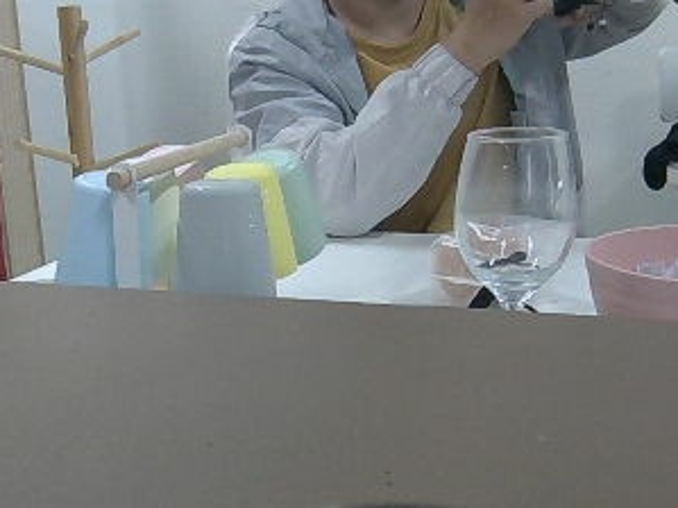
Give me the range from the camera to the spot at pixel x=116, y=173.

about 28.5 inches

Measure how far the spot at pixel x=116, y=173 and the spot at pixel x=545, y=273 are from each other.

about 11.6 inches

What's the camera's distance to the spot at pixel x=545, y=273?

about 26.9 inches

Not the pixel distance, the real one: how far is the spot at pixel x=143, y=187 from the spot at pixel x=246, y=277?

about 4.2 inches

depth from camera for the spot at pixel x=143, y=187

about 30.3 inches

